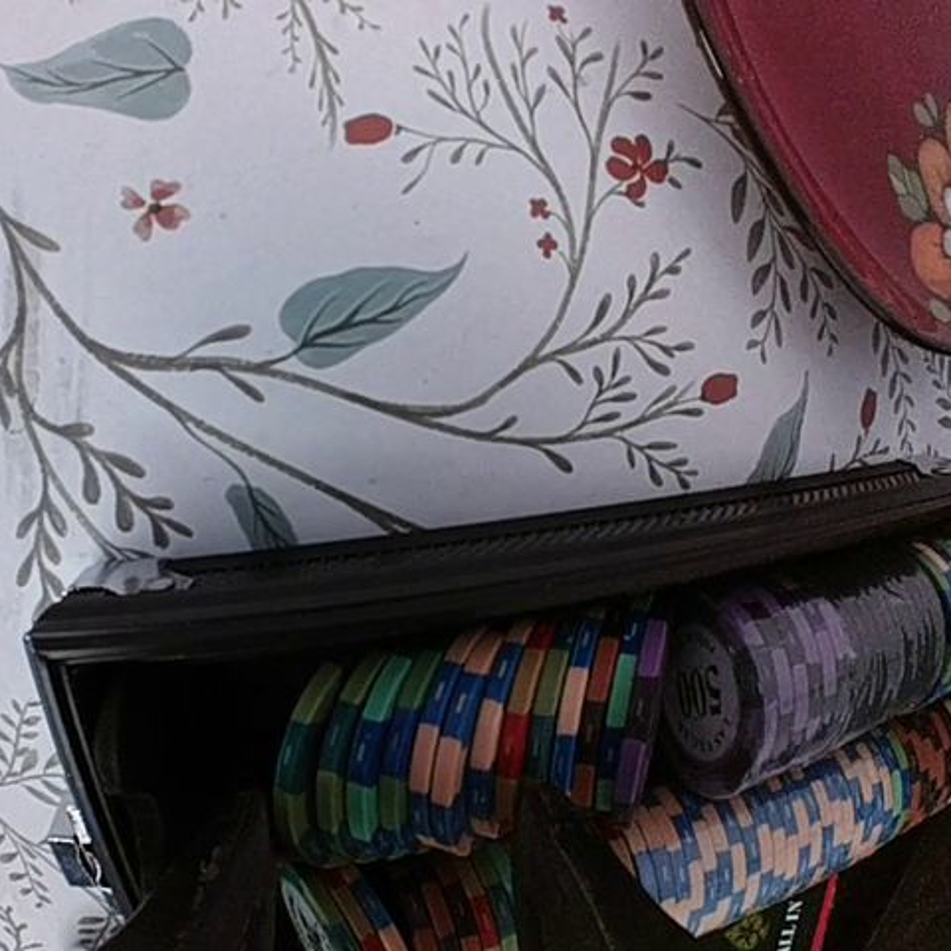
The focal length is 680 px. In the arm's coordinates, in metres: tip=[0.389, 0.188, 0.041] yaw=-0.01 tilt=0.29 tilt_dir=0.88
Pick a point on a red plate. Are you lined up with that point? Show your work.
Red plate: pixel (876, 104)
Going straight down, the gripper lands at: (392, 816)
Error right in the picture ≈ 0.122 m
Error up in the picture ≈ 0.128 m
Picture right, in the arm's axes = (cos(yaw), sin(yaw)) = (cos(-0.01), sin(-0.01)) = (1.000, -0.010)
Picture up, in the arm's axes = (-sin(yaw), cos(yaw)) = (0.010, 1.000)
Move = error right × picture right + error up × picture up = 0.122 × (1.000, -0.010) + 0.128 × (0.010, 1.000) = (0.123, 0.127) m
Target = tip + move = (0.389, 0.188) + (0.123, 0.127) = (0.512, 0.315) m
Length of the move = √(0.123² + 0.127²) = 0.177 m
Lined up (within 0.02 m)? 0.177 ≥ 0.02, so no
